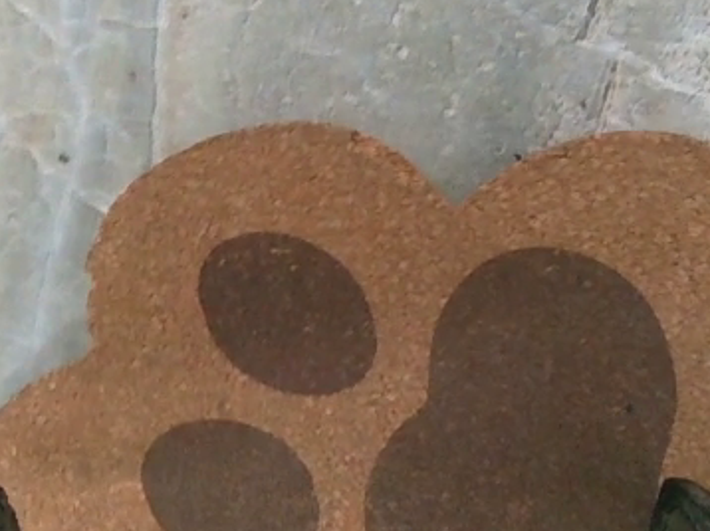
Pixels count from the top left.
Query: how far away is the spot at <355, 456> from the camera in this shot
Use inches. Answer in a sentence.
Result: The z-distance from the camera to the spot at <355, 456> is 4.1 inches.
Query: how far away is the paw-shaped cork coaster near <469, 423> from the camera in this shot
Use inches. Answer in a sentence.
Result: The z-distance from the camera to the paw-shaped cork coaster near <469, 423> is 4.0 inches.
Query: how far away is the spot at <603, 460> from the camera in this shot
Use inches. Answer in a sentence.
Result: The z-distance from the camera to the spot at <603, 460> is 3.9 inches.
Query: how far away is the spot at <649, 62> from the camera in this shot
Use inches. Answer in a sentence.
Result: The z-distance from the camera to the spot at <649, 62> is 4.0 inches.
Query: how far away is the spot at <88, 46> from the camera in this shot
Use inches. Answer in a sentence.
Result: The z-distance from the camera to the spot at <88, 46> is 4.2 inches.
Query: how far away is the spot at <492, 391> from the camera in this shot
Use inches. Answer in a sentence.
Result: The z-distance from the camera to the spot at <492, 391> is 4.0 inches.
